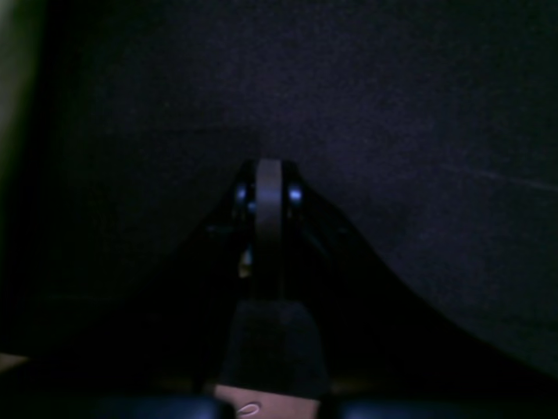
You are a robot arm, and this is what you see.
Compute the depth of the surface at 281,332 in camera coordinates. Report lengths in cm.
Roughly 15 centimetres from the viewpoint.
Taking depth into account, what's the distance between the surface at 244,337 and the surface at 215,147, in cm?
Close to 9 centimetres.
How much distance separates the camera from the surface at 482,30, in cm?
That's 12 centimetres.
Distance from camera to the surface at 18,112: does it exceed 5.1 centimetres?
yes
